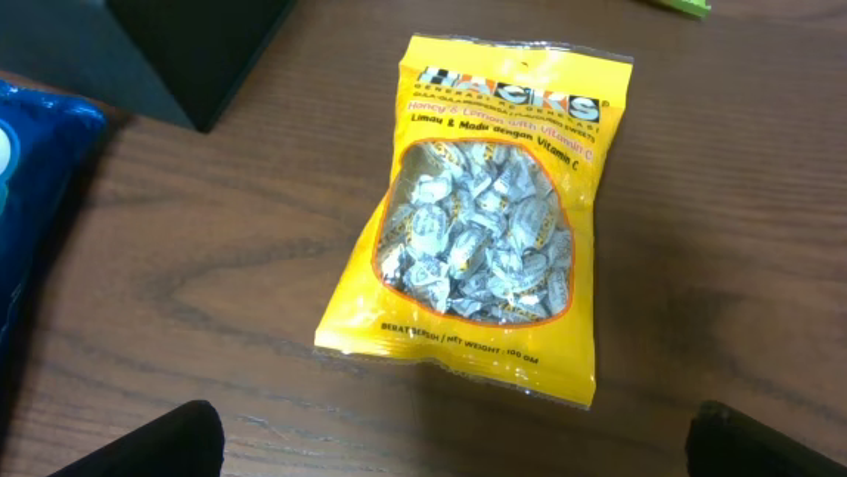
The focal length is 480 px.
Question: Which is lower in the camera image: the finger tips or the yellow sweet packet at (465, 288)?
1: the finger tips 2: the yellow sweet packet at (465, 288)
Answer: 1: the finger tips

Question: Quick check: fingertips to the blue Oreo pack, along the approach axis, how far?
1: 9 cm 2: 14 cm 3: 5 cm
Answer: 2: 14 cm

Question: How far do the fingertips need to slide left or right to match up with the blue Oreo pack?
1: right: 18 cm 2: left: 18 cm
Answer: 2: left: 18 cm

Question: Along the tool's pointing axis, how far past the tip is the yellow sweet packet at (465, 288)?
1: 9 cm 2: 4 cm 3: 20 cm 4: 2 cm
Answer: 1: 9 cm

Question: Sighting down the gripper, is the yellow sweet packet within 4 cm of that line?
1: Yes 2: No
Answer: 1: Yes

